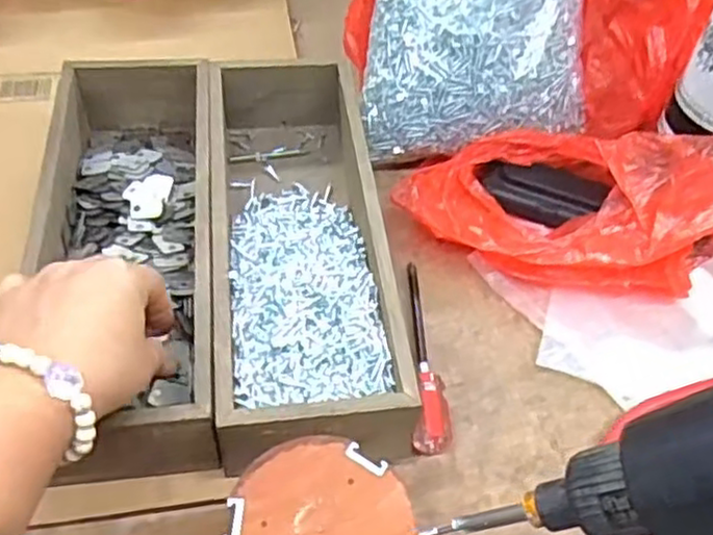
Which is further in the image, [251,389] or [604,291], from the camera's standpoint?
[604,291]

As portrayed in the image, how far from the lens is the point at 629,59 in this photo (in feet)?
1.751

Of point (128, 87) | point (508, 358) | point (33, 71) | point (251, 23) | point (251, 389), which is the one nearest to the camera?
point (251, 389)

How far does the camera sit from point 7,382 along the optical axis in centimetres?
27.6

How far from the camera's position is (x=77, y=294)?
0.320m

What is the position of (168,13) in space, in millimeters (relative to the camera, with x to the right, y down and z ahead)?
(-165, -223, 643)

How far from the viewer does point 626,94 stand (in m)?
0.513

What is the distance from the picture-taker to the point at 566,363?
45.7 centimetres

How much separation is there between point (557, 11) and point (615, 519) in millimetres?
426

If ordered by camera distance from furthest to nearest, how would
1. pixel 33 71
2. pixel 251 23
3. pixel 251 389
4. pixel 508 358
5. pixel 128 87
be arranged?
pixel 251 23 > pixel 33 71 > pixel 128 87 > pixel 508 358 > pixel 251 389

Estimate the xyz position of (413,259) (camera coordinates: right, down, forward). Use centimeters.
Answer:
(4.0, -0.5, 51.1)

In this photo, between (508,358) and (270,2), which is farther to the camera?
(270,2)

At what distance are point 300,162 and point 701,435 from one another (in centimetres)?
40.7

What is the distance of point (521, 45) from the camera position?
0.511 metres

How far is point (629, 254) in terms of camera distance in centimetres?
46.3

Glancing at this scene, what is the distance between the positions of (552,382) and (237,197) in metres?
0.242

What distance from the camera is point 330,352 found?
392 mm

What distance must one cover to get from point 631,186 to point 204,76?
29.3 cm

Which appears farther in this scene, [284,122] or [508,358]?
[284,122]

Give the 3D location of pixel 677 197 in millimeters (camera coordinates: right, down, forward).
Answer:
(202, -44, 462)

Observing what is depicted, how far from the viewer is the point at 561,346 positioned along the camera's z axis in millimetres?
467

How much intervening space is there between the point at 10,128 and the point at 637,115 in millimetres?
453

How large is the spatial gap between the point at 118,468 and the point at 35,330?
0.342 ft
